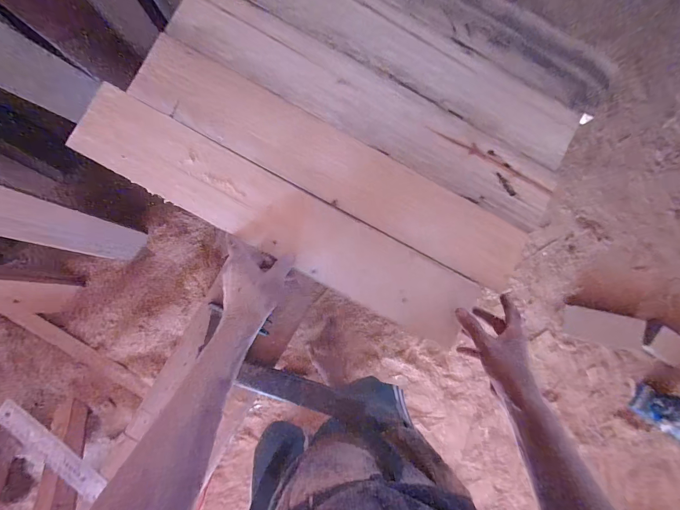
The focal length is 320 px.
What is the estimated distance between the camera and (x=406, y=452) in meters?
0.441

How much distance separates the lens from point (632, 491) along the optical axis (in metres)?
1.226

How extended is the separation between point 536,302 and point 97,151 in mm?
1470

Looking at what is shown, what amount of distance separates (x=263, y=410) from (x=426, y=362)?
2.146 feet

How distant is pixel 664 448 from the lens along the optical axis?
1.266 m

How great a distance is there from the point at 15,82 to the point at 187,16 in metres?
0.552

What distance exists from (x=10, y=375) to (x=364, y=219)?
119.9 centimetres

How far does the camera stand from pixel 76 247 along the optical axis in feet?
3.191

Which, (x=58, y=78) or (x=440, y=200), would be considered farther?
(x=58, y=78)

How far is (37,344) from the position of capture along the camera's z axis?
0.986 metres

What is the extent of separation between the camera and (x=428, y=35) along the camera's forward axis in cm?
48.9

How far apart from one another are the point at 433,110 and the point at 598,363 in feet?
4.553

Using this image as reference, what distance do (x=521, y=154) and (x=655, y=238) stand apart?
1.325 metres

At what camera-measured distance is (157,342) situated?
3.527ft

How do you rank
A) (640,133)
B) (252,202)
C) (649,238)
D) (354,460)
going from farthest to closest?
1. (649,238)
2. (640,133)
3. (252,202)
4. (354,460)

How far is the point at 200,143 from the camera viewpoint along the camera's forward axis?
0.470 m

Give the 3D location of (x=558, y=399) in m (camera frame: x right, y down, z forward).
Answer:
(0.874, 0.579, 1.270)

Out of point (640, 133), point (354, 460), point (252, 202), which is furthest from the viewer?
point (640, 133)

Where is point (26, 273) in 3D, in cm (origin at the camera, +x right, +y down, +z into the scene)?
(-93.6, 5.5, 94.8)

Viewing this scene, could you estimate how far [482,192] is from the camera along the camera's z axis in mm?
503

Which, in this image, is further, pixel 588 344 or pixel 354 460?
pixel 588 344

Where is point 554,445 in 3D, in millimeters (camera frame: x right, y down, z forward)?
(247, 219, 365)

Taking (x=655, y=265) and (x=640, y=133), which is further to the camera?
(x=655, y=265)
